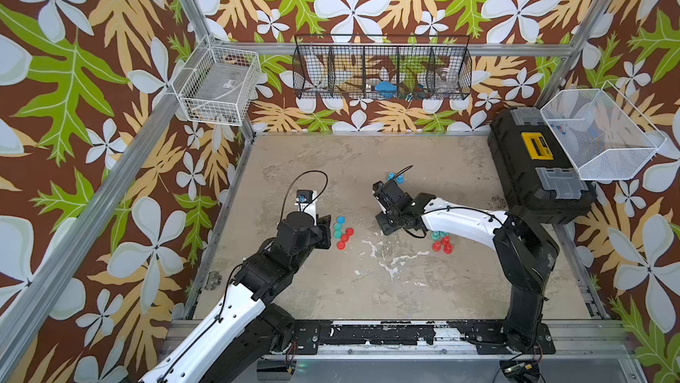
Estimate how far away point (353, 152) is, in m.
1.173
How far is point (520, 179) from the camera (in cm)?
92.1
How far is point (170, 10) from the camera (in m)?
0.784
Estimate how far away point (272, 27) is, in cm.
91.3
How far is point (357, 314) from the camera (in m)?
0.801
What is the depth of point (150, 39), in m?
0.709
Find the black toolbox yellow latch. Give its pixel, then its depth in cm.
(534, 176), 88.2 cm
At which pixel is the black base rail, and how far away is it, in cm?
(488, 337), 76.0 cm
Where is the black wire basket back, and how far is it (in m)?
(365, 67), 0.986 m
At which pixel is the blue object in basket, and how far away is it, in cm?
(386, 89), 95.9 cm
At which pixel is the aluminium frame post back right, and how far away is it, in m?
(553, 76), 1.043 m
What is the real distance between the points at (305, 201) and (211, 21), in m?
0.680
